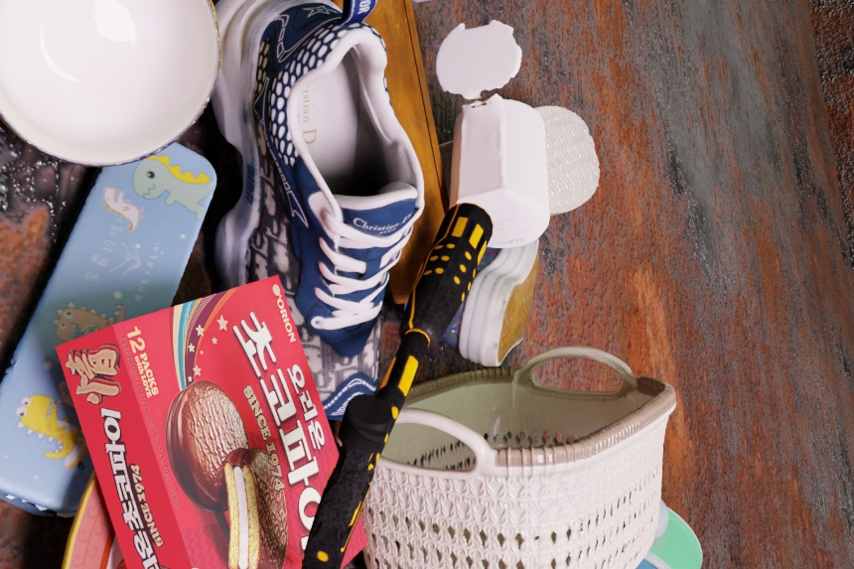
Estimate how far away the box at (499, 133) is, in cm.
72.0
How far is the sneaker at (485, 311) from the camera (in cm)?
73.8
